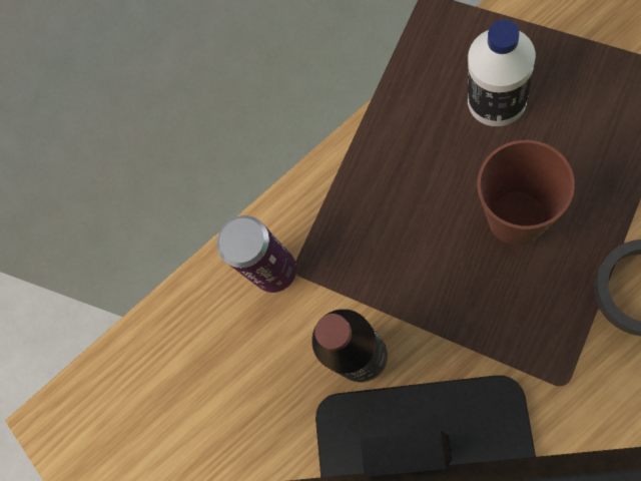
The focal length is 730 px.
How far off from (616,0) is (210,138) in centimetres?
76.3

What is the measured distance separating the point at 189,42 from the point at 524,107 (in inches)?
21.66

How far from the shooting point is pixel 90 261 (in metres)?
1.409

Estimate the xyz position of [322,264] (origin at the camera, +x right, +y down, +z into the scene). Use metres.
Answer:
(0.002, 0.027, 0.834)

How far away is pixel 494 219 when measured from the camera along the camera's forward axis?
70.8 cm

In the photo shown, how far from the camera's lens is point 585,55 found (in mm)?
840

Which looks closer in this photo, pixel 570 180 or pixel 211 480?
pixel 570 180

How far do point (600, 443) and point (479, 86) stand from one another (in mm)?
382

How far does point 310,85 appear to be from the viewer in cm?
147.8

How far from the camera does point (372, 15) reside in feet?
4.710

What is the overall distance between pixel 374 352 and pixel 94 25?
23.59 inches

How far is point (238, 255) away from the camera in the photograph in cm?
71.2

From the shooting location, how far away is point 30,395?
1745mm

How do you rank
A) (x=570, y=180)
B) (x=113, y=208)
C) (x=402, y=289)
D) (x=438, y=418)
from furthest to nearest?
(x=113, y=208) → (x=402, y=289) → (x=438, y=418) → (x=570, y=180)

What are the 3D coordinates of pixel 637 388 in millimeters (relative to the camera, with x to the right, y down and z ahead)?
(320, 149, 739)

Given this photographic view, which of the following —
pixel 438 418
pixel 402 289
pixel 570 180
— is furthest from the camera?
pixel 402 289

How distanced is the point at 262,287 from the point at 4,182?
20.10 inches

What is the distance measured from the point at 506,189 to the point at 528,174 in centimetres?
3.8

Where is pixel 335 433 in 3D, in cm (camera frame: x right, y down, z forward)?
(1.5, 20.3, 77.4)

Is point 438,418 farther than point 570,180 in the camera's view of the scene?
Yes

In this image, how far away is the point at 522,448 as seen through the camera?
73.5cm

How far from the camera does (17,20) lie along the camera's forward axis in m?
0.887

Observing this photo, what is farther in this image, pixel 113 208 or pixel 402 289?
pixel 113 208
